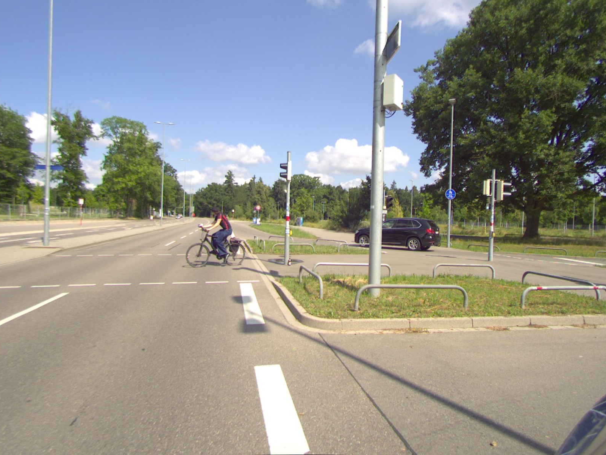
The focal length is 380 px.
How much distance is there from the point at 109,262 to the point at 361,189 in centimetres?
3114

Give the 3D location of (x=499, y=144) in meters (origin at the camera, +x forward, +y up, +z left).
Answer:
(26.59, 5.61, -13.87)

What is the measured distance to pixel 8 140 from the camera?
66849 mm

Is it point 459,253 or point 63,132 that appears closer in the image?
point 459,253

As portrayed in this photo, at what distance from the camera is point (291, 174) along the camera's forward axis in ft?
38.0

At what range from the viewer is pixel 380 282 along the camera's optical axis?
7.65m

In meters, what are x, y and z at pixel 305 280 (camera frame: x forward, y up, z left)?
(7.43, -1.01, -0.04)

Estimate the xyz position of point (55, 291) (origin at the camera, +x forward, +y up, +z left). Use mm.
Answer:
(7161, -1174, 4728)

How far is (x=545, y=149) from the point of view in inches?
959

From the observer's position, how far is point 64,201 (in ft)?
235

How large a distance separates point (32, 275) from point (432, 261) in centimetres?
1207

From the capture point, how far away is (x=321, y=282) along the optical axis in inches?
297

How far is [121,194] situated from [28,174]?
16476mm

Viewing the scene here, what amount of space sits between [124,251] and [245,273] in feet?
25.7

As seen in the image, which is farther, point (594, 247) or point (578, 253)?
point (594, 247)

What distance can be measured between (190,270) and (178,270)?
316mm

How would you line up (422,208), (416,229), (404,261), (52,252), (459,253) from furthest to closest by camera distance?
(422,208) > (416,229) > (459,253) > (52,252) > (404,261)

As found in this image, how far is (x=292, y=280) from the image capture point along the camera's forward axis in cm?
807

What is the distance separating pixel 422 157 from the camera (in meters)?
32.5

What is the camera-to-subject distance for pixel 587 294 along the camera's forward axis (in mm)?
7725

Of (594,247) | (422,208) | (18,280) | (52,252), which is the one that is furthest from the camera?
(422,208)

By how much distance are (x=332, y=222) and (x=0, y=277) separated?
39.5 metres

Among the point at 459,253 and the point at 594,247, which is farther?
the point at 594,247
